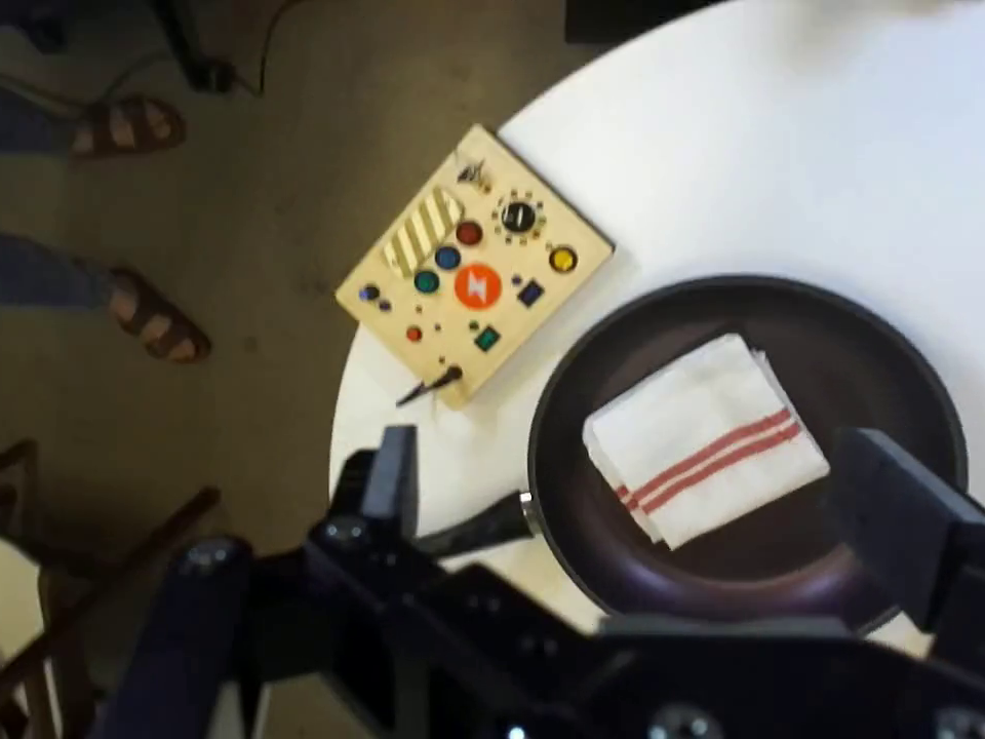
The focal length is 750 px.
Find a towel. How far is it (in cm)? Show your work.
Position in the image: (704, 441)
Edge pixels: (618, 496), (785, 396)
Size in the image = sqrt((785 - 618)^2 + (496 - 396)^2) = 195 px
Real size ≈ 15.7 cm
Depth = focal length * real size / size in the image = 750 * 15.7 / 195 = 60.4 cm
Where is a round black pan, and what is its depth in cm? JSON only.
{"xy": [879, 379], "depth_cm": 57.5}
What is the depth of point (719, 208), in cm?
59.5
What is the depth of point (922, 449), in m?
0.566
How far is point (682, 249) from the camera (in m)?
0.609
